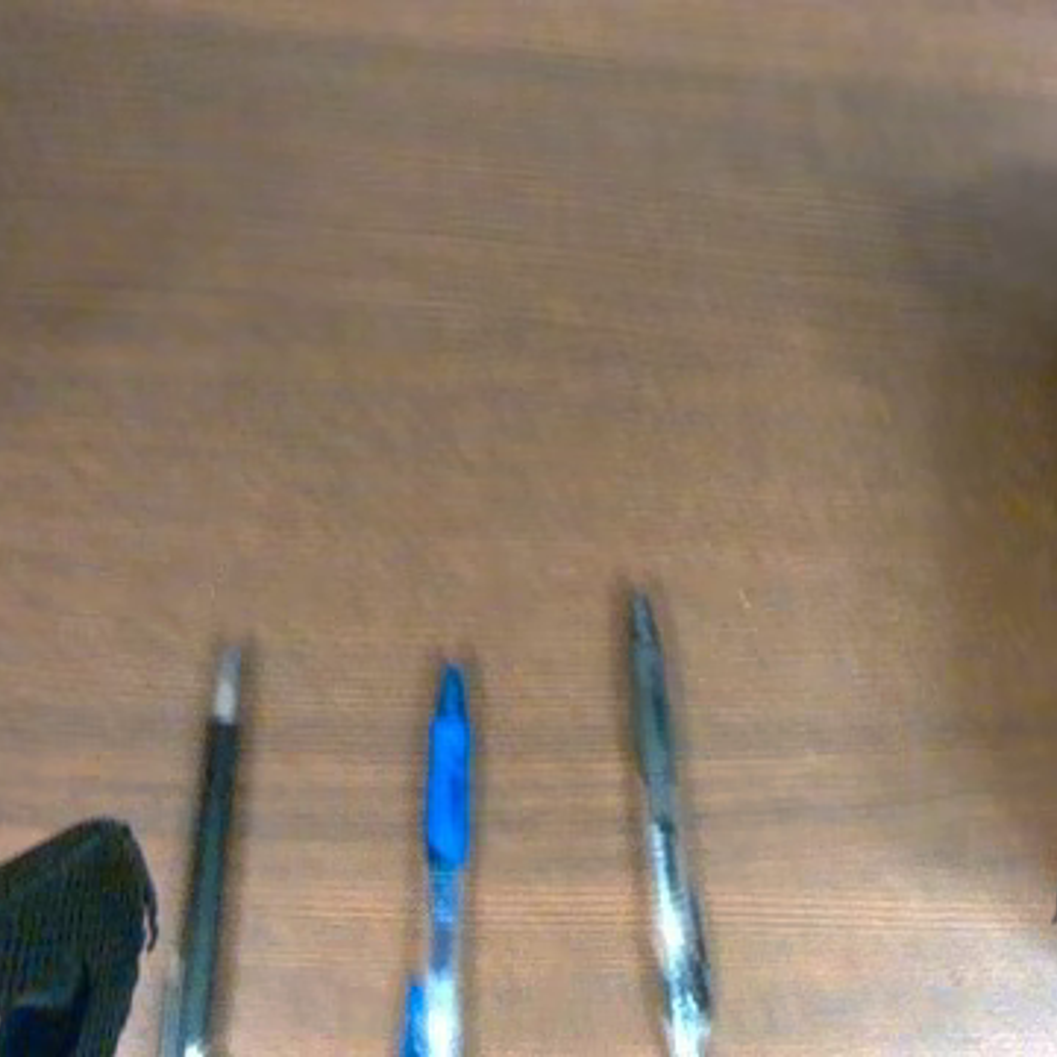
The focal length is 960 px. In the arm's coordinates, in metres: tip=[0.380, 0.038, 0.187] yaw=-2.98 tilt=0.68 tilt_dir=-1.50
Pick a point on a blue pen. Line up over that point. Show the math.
Blue pen: at (444, 823)
Spot straight below the gripper: (563, 785)
Error right in the image ≈ -0.034 m
Error up in the image ≈ -0.011 m
Image right, in the arm's axes = (cos(yaw), sin(yaw)) = (cos(-2.98), sin(-2.98)) = (-0.987, -0.161)
Image up, in the arm's axes = (-sin(yaw), cos(yaw)) = (0.161, -0.987)
Move = error right · image right + error up · image up = -0.034 · (-0.987, -0.161) + (-0.011) · (0.161, -0.987) = (0.032, 0.016) m
New position = tip + move = (0.380, 0.038) + (0.032, 0.016) = (0.412, 0.054) m
Length of the move = √(0.032² + 0.016²) = 0.036 m
Already lined up (within 0.02 m)? 0.036 ≥ 0.02, so no
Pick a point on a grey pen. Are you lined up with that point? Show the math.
Grey pen: at (679, 905)
Spot straight below the gripper: (563, 785)
Error right in the image ≈ 0.035 m
Error up in the image ≈ -0.034 m
Image right, in the arm's axes = (cos(yaw), sin(yaw)) = (cos(-2.98), sin(-2.98)) = (-0.987, -0.161)
Image up, in the arm's axes = (-sin(yaw), cos(yaw)) = (0.161, -0.987)
Move = error right · image right + error up · image up = 0.035 · (-0.987, -0.161) + (-0.034) · (0.161, -0.987) = (-0.040, 0.028) m
New position = tip + move = (0.380, 0.038) + (-0.040, 0.028) = (0.340, 0.066) m
Length of the move = √((-0.040)² + 0.028²) = 0.049 m
Lined up (within 0.02 m)? 0.049 ≥ 0.02, so no
